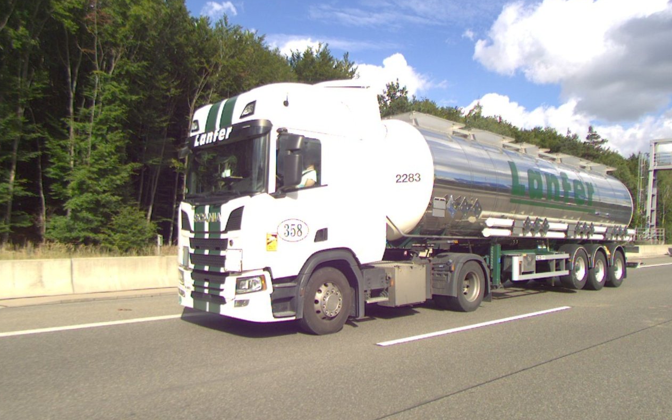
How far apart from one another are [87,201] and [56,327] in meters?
27.9

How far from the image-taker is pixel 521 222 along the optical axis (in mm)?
11754

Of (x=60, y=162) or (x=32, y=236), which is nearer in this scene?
(x=60, y=162)

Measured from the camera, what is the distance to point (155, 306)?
33.0ft

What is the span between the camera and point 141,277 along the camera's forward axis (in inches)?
491

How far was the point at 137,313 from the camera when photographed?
9.32 m

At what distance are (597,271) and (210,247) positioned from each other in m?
11.0

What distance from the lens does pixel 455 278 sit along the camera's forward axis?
33.5 ft

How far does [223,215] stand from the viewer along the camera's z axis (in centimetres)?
814

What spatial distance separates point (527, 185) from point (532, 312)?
10.4 ft

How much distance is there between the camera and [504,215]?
1201 centimetres

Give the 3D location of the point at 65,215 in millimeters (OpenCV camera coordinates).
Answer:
(-20397, 429, 38647)

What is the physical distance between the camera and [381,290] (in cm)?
947

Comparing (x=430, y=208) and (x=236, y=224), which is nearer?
(x=236, y=224)

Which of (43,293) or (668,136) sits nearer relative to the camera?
(43,293)

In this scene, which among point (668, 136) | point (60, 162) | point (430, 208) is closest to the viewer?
point (430, 208)

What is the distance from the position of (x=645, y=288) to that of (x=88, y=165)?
31.1 m

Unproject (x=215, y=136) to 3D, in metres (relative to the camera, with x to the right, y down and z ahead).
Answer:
(-2.04, -1.19, 8.84)

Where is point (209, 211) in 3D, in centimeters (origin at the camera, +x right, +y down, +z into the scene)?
(-209, 3, 861)

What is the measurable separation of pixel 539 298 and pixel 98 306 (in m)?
9.54

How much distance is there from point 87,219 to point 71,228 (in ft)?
3.62

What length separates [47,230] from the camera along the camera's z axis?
116ft

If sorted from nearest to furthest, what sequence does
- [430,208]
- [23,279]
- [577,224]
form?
[430,208], [23,279], [577,224]
